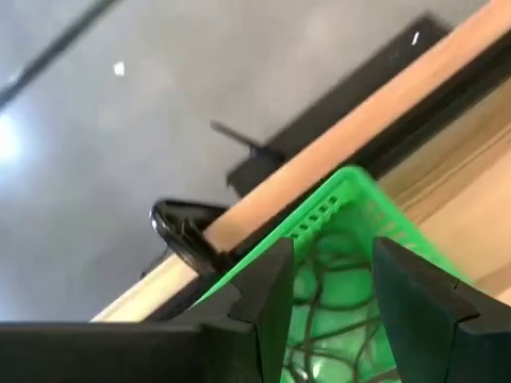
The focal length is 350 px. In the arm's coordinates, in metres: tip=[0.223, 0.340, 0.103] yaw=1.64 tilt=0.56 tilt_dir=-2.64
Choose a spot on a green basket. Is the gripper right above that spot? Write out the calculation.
Green basket: pixel (347, 214)
Going straight down, the gripper lands at: (367, 251)
Offset right in the picture ≈ -0.011 m
Offset up in the picture ≈ 0.023 m
Picture right, in the arm's axes = (cos(yaw), sin(yaw)) = (cos(1.64), sin(1.64)) = (-0.069, 0.998)
Picture up, in the arm's axes = (-sin(yaw), cos(yaw)) = (-0.998, -0.069)
Move = offset right × picture right + offset up × picture up = -0.011 × (-0.069, 0.998) + 0.023 × (-0.998, -0.069) = (-0.022, -0.013) m
New position = tip + move = (0.223, 0.340) + (-0.022, -0.013) = (0.201, 0.327) m
Distance to move = √((-0.022)² + (-0.013)²) = 0.026 m
Lined up (within 0.02 m)? 0.026 ≥ 0.02, so no
